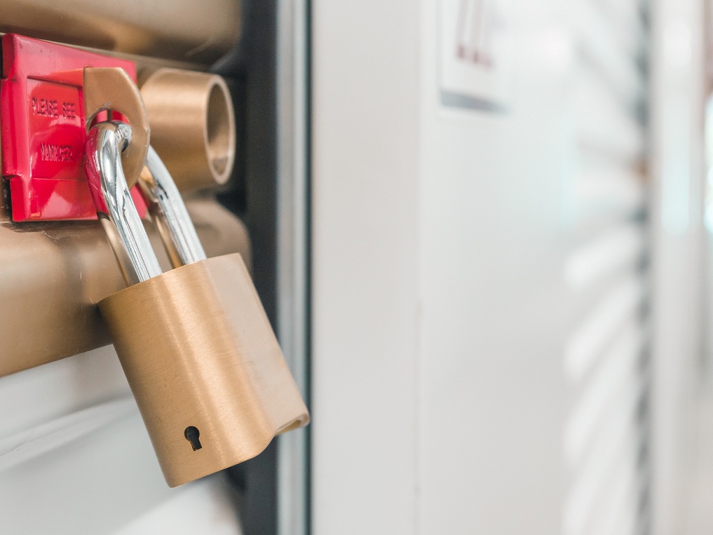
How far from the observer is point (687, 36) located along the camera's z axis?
6.67 ft

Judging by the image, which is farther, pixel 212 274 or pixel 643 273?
pixel 643 273

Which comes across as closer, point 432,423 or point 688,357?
point 432,423

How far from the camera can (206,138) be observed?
13.0 inches

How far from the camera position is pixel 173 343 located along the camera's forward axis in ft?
0.85

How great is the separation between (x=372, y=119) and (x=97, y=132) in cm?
17

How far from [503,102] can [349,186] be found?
9.2 inches

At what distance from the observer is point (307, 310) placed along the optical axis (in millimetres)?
422

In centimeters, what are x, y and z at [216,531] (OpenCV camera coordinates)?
(-8, 16, 39)

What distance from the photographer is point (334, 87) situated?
0.40 metres

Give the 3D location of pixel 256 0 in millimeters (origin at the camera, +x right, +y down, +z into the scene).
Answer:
(-60, -160, 391)

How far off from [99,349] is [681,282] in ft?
6.87

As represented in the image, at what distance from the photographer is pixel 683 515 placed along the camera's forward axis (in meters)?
2.40

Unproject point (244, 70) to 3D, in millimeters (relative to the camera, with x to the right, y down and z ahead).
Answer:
(-68, -120, 395)

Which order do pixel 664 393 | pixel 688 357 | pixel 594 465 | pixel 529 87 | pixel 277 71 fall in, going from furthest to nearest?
1. pixel 688 357
2. pixel 664 393
3. pixel 594 465
4. pixel 529 87
5. pixel 277 71

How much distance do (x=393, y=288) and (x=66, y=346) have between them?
7.5 inches

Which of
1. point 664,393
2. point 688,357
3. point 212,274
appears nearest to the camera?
point 212,274

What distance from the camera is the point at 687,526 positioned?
2674mm

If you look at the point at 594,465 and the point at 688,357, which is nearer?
the point at 594,465

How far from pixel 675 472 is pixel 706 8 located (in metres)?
2.82

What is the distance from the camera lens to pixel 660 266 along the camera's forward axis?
5.86 ft

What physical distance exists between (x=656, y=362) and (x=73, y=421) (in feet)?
6.02

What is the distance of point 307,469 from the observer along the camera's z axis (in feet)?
1.41
